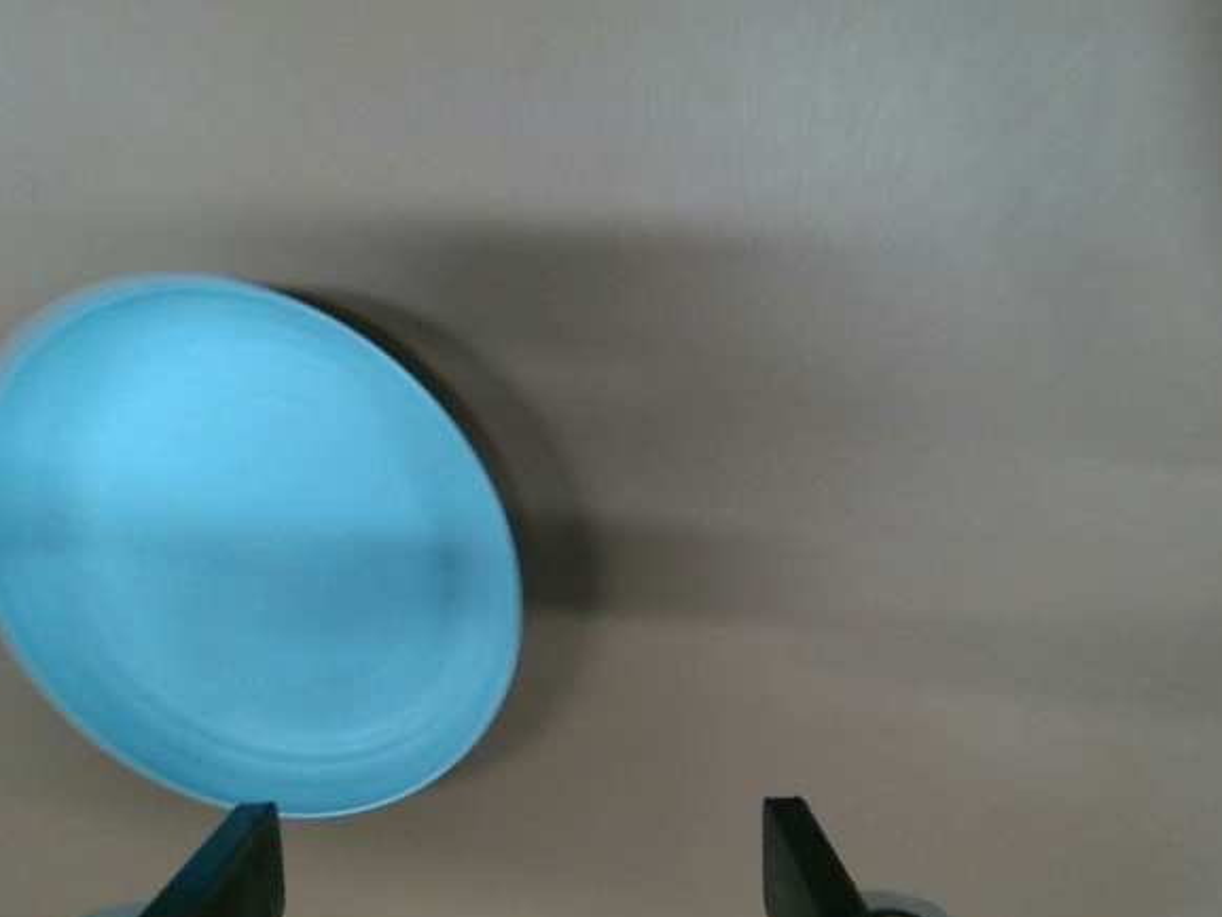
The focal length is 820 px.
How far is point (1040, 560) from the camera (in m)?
0.27
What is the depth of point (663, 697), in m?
0.30
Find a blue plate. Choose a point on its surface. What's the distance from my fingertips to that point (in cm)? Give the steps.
Where the fingertips would meet: at (525, 810), depth: about 16.4 cm
Blue plate: at (236, 541), depth: about 30.3 cm
Forward = object depth - fingertip depth = 30.3 - 16.4 = 13.9 cm
Right of the fingertips: about -11.7 cm
Down from the fingertips: about -4.9 cm
Total distance = sqrt(forward^2 + right^2 + down^2) = sqrt(13.9^2 + (-11.7)^2 + (-4.9)^2) = 18.8 cm
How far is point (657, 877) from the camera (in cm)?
33.3
